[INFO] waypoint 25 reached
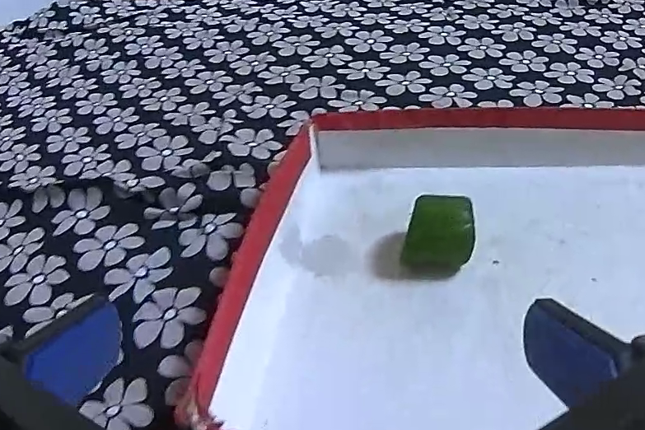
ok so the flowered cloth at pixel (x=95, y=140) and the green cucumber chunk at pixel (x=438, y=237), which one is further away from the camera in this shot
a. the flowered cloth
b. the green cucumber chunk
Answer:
a.
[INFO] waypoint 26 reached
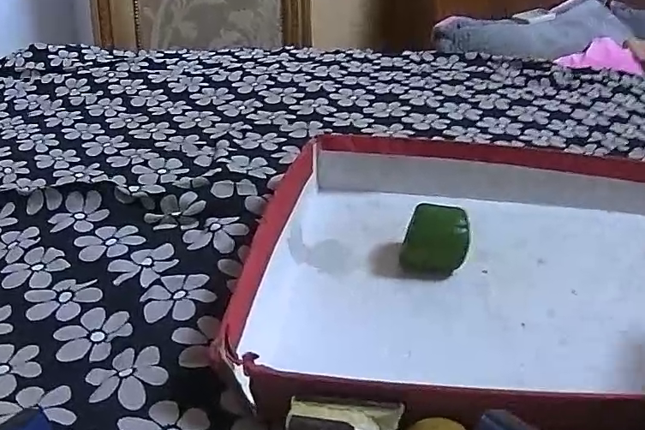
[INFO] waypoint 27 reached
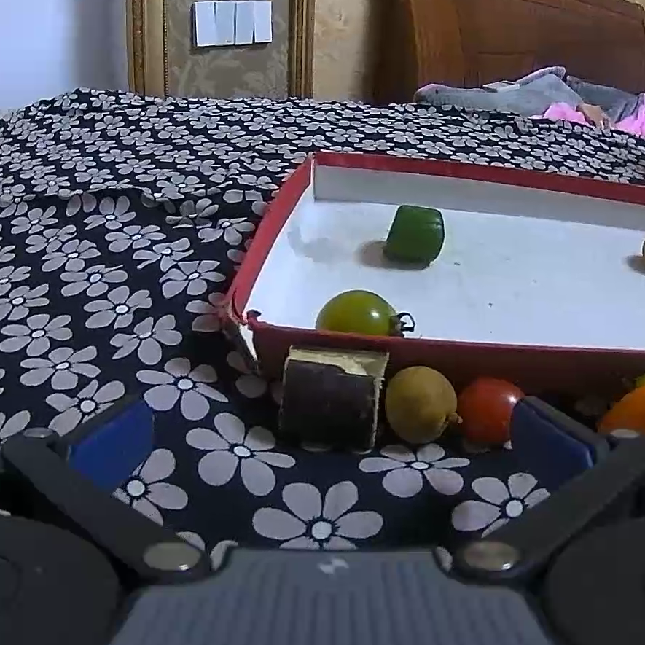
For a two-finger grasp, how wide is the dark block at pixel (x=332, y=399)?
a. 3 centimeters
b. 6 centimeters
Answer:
a.
